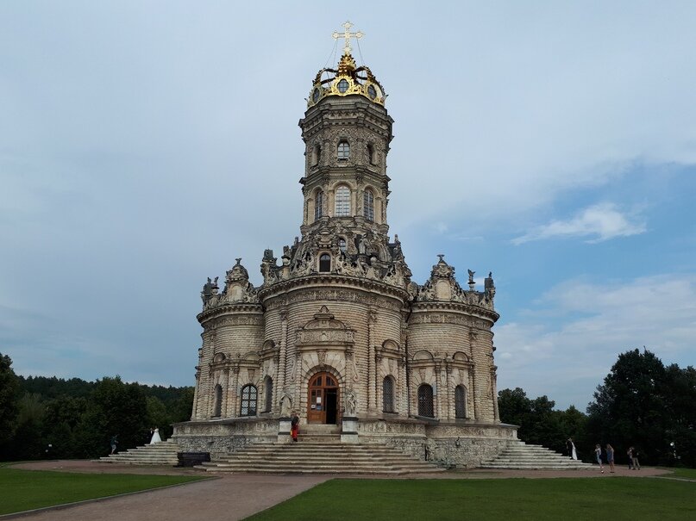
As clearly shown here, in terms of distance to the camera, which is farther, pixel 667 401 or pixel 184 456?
pixel 667 401

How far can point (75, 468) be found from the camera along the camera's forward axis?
1315 inches

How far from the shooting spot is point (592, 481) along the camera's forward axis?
24.2m

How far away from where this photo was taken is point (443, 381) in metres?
40.9

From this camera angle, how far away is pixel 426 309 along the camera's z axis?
42.5 metres

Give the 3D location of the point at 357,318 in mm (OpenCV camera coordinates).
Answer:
(572, 3482, 35781)

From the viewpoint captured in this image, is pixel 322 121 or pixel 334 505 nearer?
pixel 334 505

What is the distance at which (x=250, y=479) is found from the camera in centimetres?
2383

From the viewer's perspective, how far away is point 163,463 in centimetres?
3869

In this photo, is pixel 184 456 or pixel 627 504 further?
pixel 184 456

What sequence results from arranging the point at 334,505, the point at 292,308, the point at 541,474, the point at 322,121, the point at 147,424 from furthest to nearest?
the point at 147,424, the point at 322,121, the point at 292,308, the point at 541,474, the point at 334,505

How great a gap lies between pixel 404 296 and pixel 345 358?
7.01m

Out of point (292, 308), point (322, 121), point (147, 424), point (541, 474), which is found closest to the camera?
point (541, 474)

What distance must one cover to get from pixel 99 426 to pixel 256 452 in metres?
35.0

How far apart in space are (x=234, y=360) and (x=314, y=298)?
10.0 meters

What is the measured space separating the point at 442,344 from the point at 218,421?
1605cm

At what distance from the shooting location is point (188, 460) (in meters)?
33.2

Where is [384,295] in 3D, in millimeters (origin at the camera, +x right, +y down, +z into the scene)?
(2301, 2246, 37719)

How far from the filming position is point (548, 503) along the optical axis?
637 inches

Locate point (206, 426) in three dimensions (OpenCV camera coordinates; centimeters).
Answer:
(-942, 1108, 3953)

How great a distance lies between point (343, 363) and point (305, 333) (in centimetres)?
286

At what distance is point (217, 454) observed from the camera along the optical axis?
38.0 m

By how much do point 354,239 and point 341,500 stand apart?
87.9 ft
